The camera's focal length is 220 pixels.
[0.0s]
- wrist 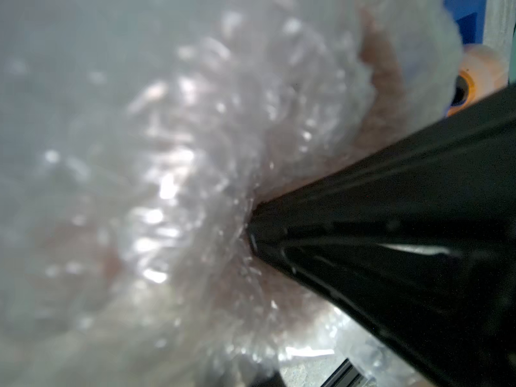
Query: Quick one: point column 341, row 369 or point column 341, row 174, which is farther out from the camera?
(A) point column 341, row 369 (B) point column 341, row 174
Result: (A)
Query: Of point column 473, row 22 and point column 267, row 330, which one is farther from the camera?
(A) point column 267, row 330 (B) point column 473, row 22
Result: (B)
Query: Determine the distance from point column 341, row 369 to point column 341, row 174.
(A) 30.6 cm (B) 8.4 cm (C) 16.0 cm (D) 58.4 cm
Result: (A)
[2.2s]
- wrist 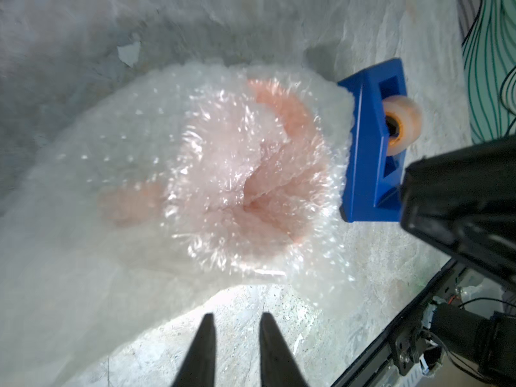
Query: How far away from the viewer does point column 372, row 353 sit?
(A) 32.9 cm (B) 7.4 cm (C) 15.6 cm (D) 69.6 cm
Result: (A)
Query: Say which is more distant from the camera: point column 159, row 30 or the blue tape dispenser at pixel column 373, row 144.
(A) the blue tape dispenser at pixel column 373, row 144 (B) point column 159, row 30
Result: (A)
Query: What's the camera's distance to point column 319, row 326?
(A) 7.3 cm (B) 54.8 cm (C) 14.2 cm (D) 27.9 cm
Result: (D)
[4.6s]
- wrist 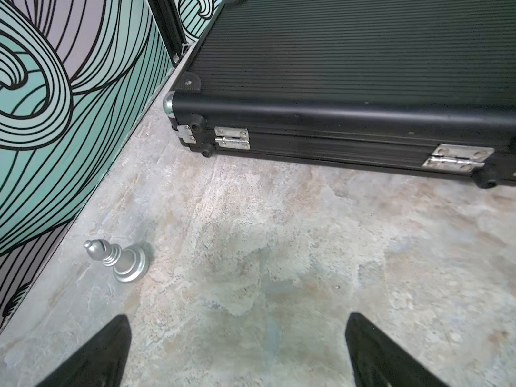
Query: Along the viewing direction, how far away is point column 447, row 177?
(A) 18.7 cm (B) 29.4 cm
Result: (A)
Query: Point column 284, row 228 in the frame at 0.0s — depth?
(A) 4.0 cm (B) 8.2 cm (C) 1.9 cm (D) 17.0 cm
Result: (B)
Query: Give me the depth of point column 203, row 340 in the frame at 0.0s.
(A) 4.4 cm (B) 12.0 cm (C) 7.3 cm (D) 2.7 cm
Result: (C)
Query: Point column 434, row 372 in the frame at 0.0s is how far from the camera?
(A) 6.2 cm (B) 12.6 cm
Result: (A)
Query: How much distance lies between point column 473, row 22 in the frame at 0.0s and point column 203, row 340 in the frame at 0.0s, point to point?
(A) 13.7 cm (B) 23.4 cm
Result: (B)
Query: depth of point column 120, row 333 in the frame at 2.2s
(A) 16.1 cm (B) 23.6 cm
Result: (A)
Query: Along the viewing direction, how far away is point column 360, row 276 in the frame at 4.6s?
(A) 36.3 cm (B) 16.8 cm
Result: (B)
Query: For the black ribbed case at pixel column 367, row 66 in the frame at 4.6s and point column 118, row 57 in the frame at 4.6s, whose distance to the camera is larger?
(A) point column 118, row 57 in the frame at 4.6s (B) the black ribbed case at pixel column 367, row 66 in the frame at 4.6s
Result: (A)
